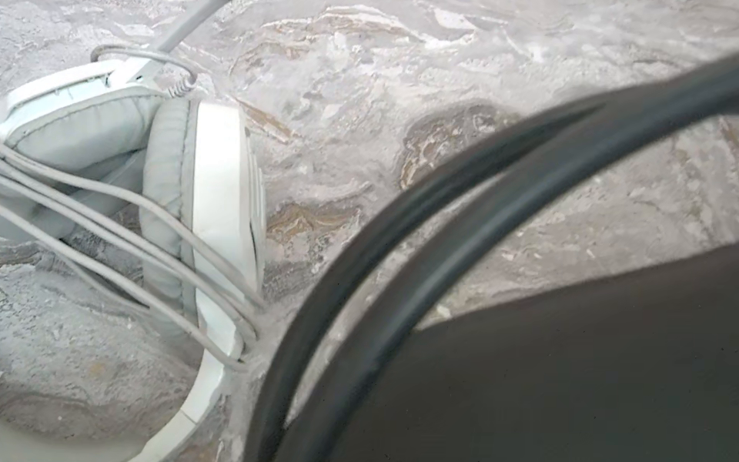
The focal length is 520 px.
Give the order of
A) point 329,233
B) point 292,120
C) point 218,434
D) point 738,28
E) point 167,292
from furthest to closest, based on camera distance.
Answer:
point 738,28, point 292,120, point 329,233, point 218,434, point 167,292

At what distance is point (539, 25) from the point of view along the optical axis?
46.8cm

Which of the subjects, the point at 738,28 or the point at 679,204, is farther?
the point at 738,28

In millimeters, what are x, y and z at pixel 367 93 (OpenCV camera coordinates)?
(-6, -94, 393)

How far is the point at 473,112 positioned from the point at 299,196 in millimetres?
150

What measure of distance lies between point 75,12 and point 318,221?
25.2 cm

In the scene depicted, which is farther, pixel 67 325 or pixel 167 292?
pixel 67 325

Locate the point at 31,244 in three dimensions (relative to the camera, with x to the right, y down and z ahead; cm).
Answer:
(-20.4, 0.8, 27.8)

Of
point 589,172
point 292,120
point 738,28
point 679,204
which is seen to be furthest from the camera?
point 738,28

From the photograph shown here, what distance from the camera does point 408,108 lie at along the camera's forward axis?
15.54 inches

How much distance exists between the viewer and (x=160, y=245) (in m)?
0.20

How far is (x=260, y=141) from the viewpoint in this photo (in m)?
0.35

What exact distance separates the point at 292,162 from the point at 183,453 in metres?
0.18

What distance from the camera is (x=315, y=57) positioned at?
1.309ft

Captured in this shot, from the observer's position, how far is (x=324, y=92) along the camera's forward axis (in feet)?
1.26

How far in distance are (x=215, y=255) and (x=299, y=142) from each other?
166mm

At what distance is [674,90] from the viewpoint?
0.07 meters

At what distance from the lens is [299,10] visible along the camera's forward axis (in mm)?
420

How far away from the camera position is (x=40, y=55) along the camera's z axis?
0.34m

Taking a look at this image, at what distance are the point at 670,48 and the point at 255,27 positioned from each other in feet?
1.10

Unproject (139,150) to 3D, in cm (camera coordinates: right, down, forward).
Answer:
(-11.3, -3.7, 23.6)

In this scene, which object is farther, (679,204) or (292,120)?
(679,204)

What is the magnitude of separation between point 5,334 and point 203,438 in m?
0.12
